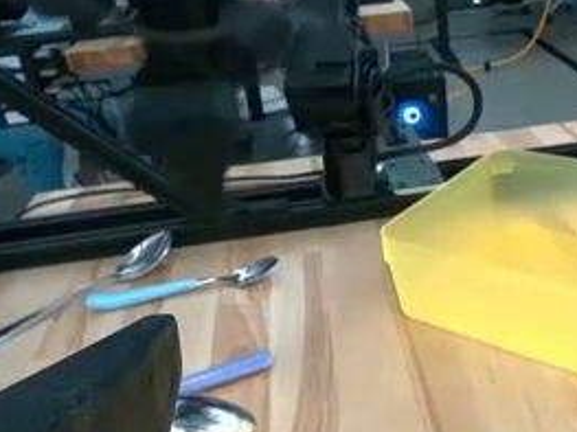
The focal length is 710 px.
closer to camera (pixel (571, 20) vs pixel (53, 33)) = pixel (53, 33)
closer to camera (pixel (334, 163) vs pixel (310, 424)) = pixel (310, 424)
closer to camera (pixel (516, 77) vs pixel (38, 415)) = pixel (38, 415)
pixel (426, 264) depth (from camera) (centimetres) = 47.9
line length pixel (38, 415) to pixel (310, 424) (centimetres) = 37.6
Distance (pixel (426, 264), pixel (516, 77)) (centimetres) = 349.5
